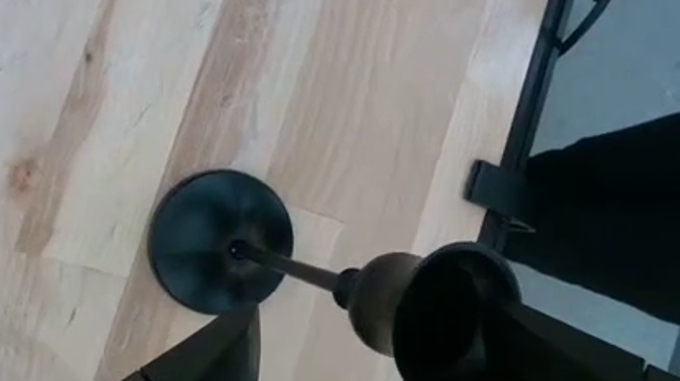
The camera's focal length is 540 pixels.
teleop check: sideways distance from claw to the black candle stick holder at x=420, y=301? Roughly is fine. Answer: 0.01 metres to the right.
